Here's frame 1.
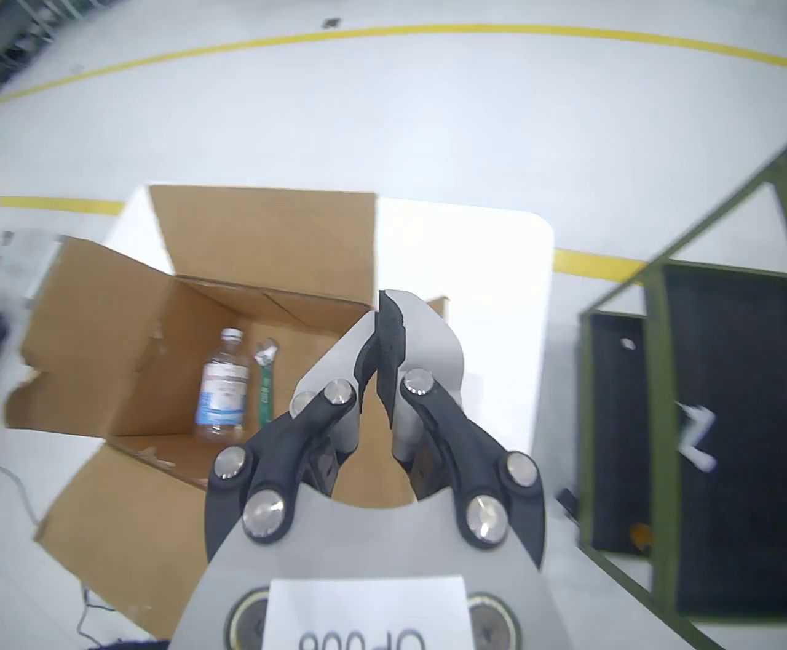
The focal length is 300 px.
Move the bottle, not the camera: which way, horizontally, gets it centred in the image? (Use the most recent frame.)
right
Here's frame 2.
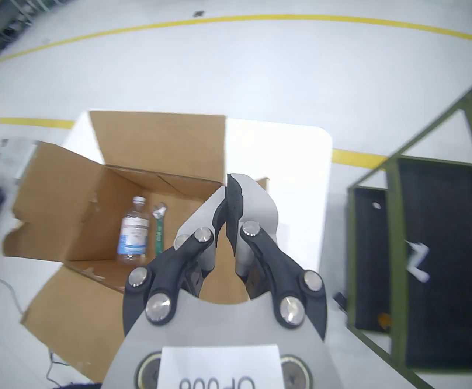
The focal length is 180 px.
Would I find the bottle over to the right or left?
left
